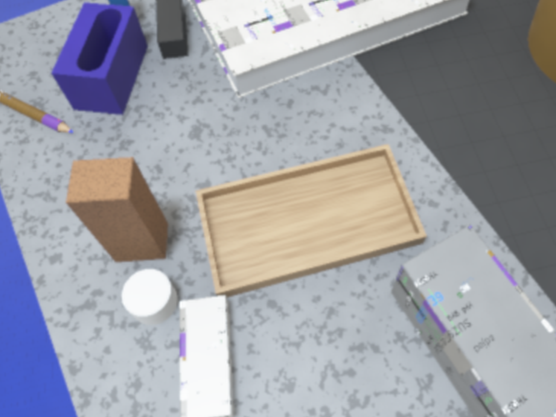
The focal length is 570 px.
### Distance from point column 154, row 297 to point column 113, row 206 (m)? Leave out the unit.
0.078

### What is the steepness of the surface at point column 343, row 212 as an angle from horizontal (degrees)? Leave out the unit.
0

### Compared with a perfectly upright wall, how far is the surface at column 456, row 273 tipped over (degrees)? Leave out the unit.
90

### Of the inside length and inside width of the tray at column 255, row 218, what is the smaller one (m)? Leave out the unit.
0.078

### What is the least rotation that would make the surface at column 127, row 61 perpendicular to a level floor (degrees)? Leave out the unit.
0

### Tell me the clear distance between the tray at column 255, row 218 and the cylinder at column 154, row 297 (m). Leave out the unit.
0.028

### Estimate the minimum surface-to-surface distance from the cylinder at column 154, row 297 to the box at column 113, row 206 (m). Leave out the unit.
0.016

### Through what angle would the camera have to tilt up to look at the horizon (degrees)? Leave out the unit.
64

